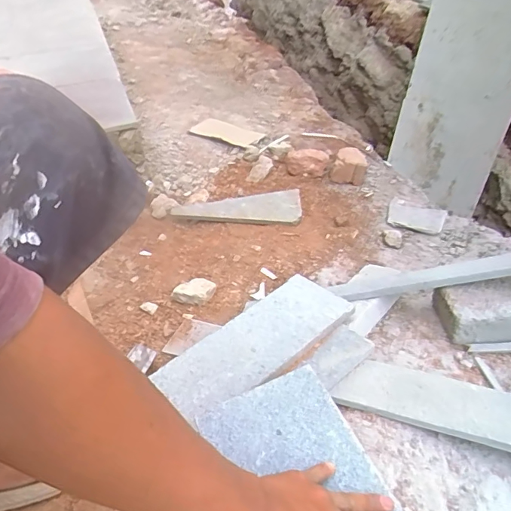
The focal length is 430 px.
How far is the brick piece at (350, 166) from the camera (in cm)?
110.1
